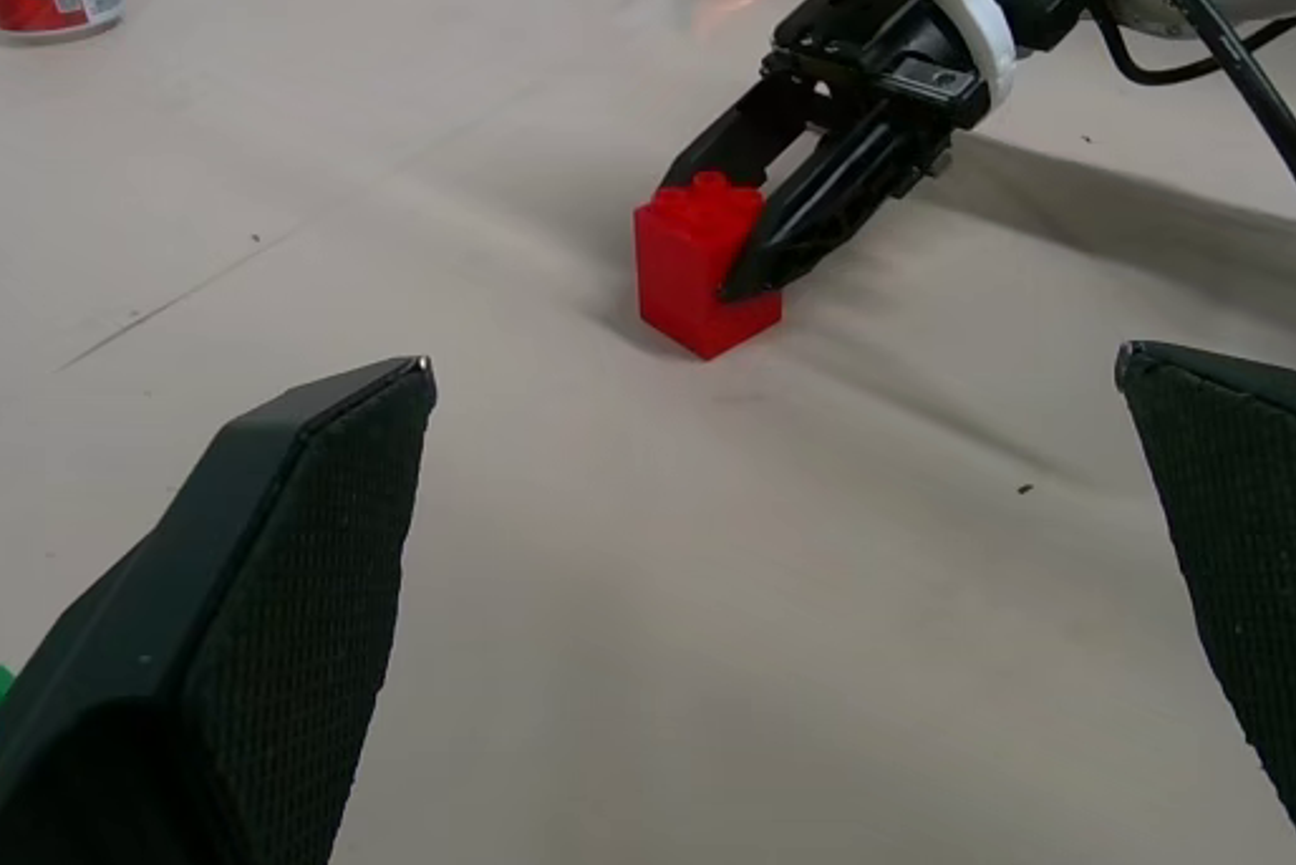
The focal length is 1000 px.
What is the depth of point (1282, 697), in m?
0.075
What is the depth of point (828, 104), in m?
0.313
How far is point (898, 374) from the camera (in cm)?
29.1
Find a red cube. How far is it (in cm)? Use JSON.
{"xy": [707, 261], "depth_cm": 27.0}
